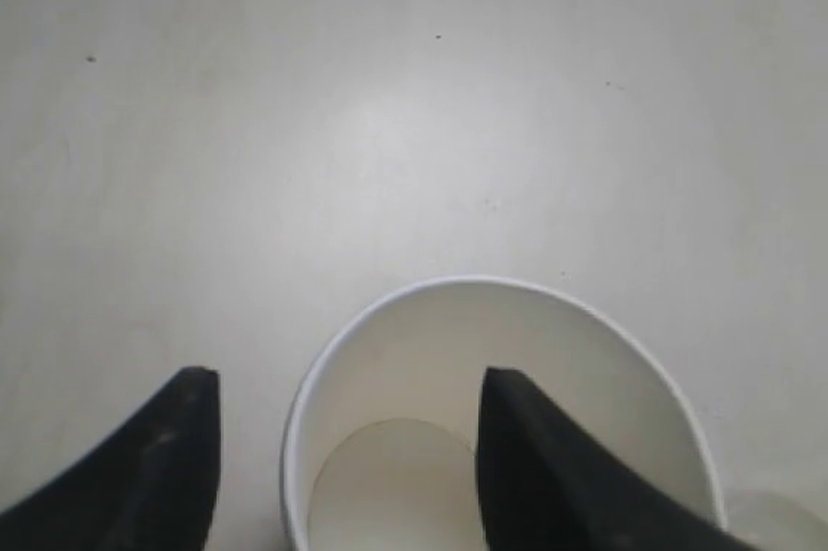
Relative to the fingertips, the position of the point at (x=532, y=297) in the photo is higher.
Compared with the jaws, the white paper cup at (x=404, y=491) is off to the right.
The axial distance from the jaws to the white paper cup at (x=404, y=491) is 6 cm.
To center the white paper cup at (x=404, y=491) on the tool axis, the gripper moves 1 cm to the right and 6 cm down.
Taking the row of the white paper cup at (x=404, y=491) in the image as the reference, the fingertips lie above it.
